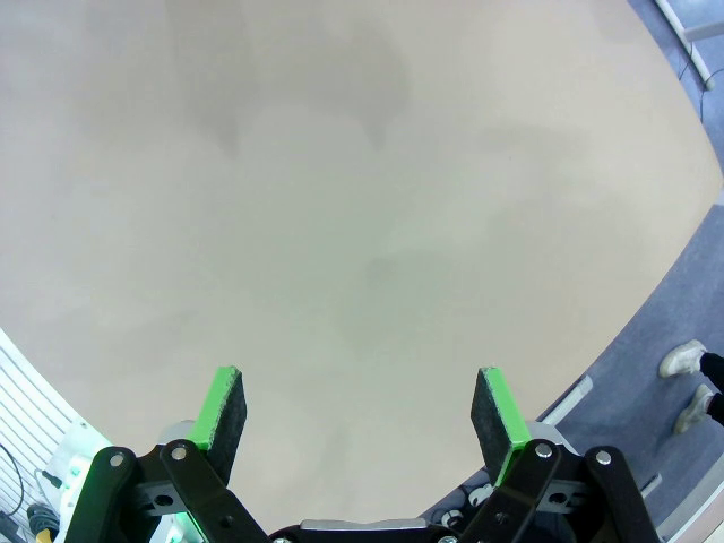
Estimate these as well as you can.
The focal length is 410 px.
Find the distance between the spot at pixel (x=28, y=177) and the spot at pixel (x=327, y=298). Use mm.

Estimated: 260 mm.

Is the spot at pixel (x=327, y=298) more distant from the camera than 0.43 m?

No

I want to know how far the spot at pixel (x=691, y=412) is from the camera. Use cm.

Its depth is about 144.6 cm.

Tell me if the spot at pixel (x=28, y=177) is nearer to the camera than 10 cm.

No

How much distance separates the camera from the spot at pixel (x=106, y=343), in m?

Roughly 0.276 m.

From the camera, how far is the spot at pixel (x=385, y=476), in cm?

It's 33.0 cm away.

